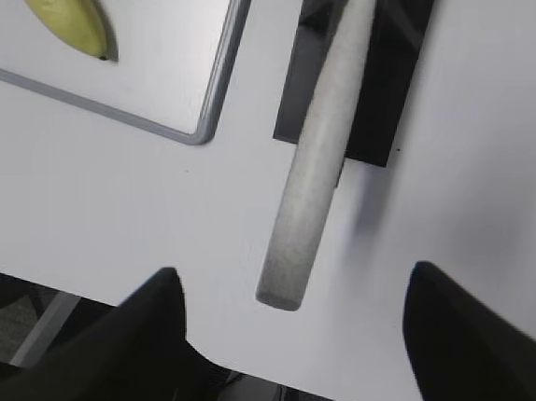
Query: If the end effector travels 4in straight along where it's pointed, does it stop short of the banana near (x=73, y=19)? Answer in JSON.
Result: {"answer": true}
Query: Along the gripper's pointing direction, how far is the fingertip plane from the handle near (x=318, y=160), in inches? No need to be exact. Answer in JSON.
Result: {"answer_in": 2}
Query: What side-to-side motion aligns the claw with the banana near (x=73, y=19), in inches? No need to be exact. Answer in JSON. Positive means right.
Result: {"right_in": -5}
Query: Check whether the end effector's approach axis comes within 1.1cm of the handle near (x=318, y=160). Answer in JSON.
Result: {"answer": false}
